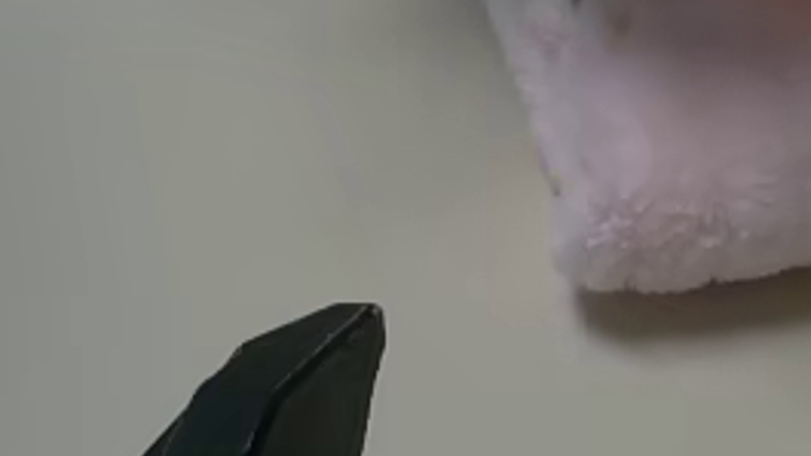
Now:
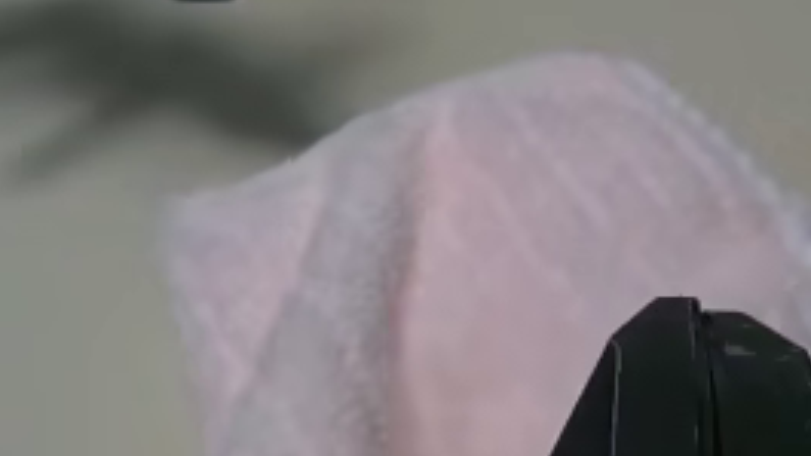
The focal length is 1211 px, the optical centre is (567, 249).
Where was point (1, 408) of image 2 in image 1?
out of view
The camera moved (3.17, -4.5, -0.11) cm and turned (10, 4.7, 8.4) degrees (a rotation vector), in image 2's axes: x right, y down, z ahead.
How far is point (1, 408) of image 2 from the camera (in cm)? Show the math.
Same point in image 1: out of view, so can't triangulate
Estimated depth: about 26.4 cm
